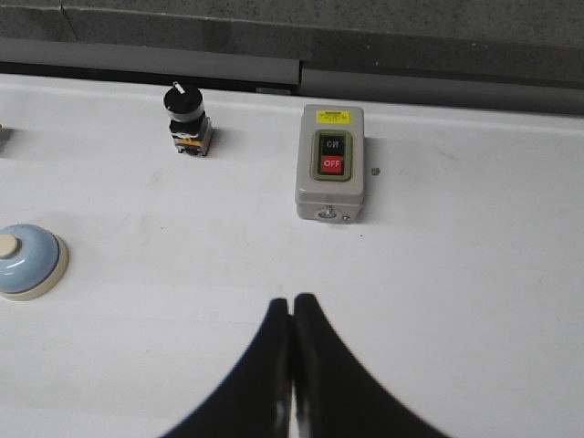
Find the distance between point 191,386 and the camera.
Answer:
0.343 metres
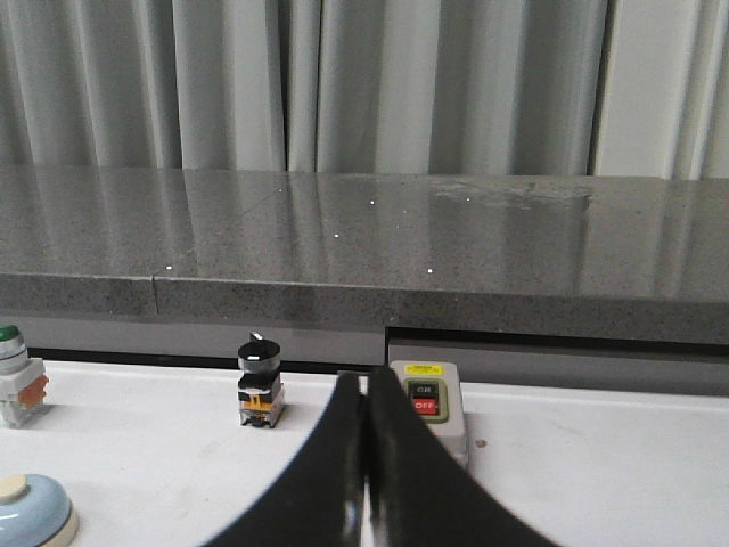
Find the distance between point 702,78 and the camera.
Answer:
0.978 metres
